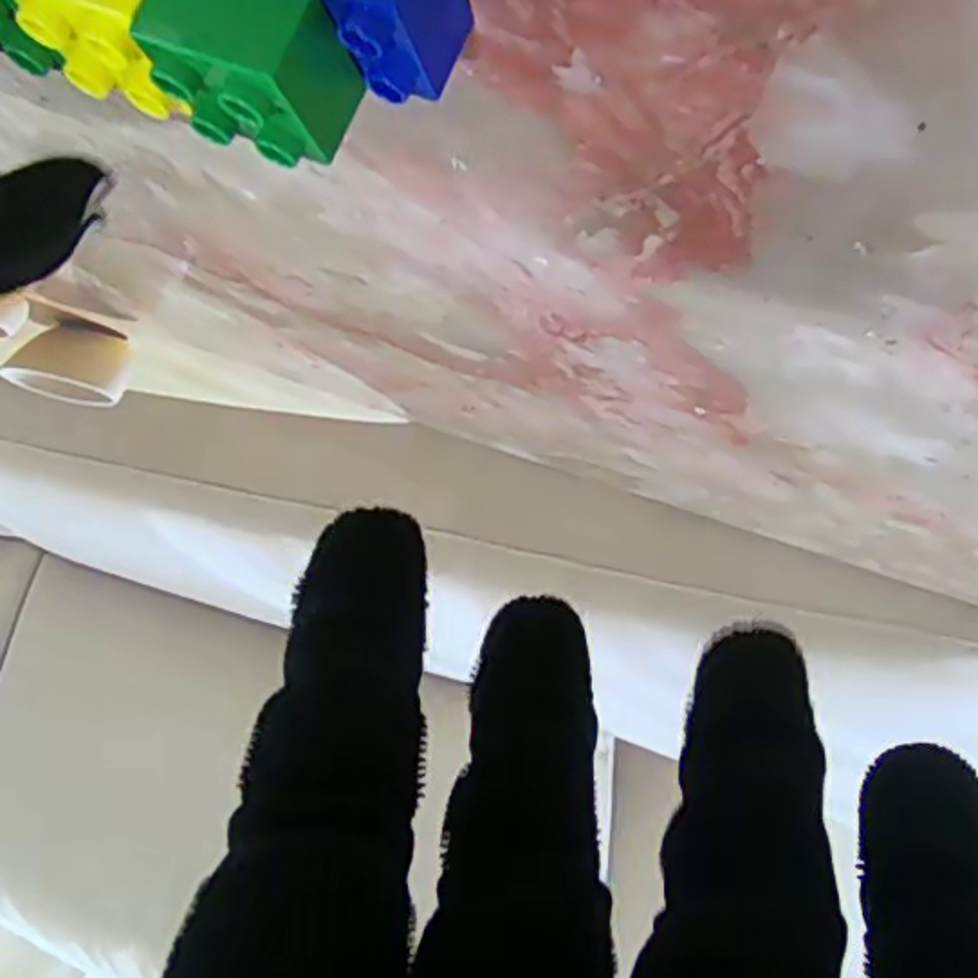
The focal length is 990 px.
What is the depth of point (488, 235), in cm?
29.1
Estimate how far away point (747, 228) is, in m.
0.233
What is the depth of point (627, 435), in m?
0.422
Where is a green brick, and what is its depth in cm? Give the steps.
Position in the image: (237, 33)
Edges: (136, 21), (361, 98)
Span in the image = sqrt((361 - 136)^2 + (98 - 21)^2) = 238 px
Real span ≈ 4.3 cm
Distance = focal length * real span / span in the image = 990 * 4.3 / 238 = 17.9 cm
